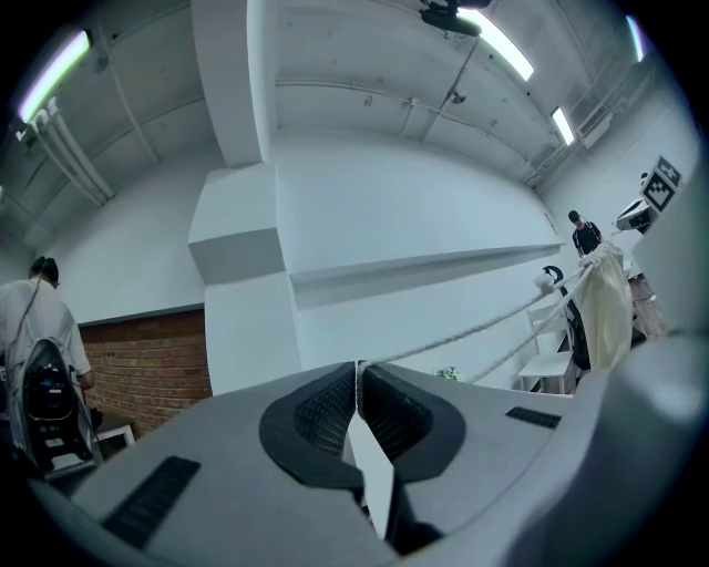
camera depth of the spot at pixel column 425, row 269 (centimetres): 114.4
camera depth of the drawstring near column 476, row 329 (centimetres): 105.0
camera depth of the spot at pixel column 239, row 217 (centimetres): 62.6
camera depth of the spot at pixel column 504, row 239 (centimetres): 130.9
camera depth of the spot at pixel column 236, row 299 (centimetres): 65.5
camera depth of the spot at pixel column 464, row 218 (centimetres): 124.4
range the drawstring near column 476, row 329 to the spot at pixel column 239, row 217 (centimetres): 160.3
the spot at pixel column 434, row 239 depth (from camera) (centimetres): 106.3
